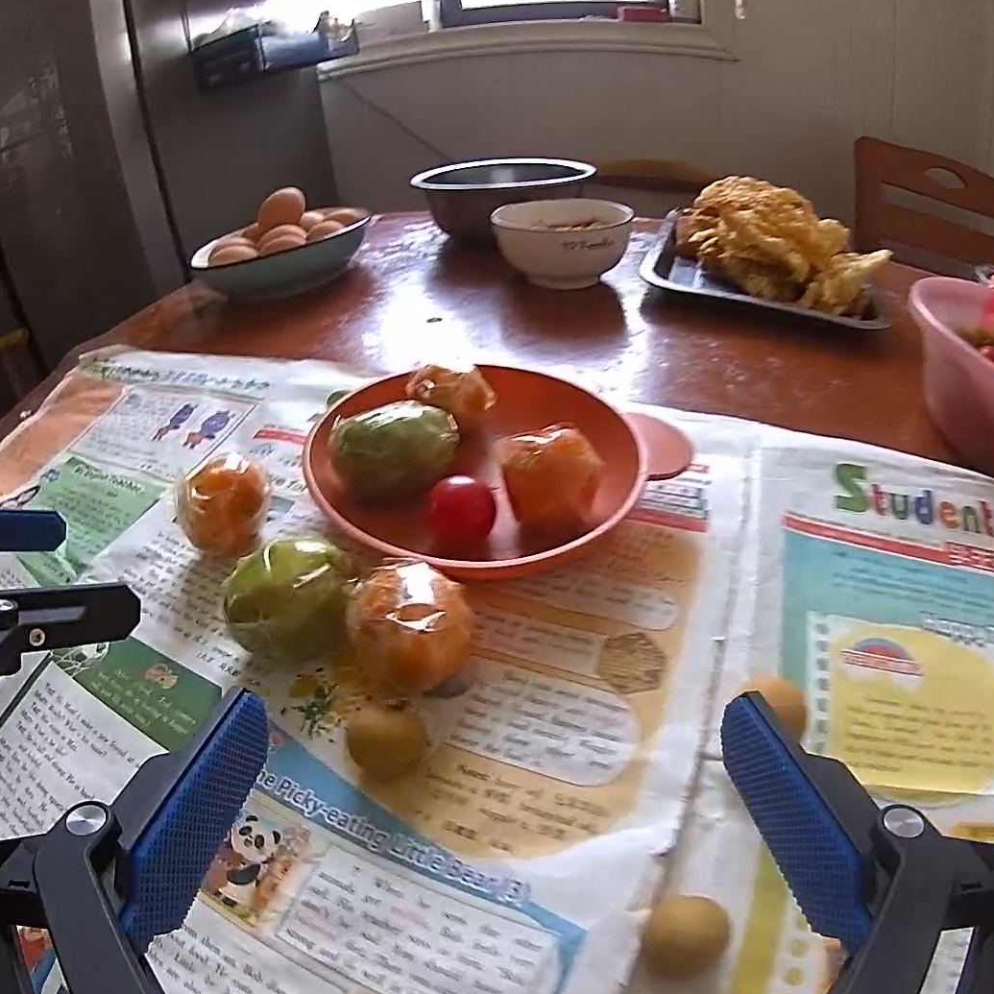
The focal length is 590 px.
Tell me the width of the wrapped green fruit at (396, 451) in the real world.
about 2.1 inches
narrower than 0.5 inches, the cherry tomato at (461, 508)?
no
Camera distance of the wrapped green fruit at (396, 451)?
about 9.4 inches
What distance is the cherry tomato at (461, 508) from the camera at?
about 8.9 inches
